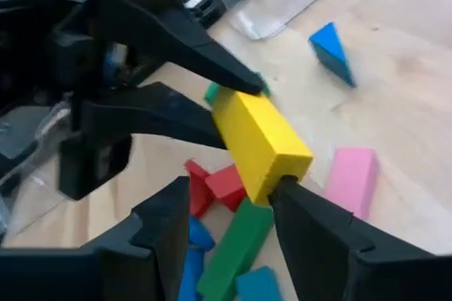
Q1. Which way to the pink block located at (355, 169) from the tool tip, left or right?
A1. Right.

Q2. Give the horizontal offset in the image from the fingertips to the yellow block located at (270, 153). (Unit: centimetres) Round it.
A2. Right 1 centimetre.

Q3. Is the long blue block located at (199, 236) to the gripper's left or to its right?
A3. Left.

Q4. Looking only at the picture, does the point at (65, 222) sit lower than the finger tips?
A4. Yes.

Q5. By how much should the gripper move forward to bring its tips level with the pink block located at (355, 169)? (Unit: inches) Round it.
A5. 3 inches.

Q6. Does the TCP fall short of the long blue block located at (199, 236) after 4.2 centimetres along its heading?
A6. Yes.

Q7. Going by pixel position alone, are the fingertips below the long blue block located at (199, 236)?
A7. No.

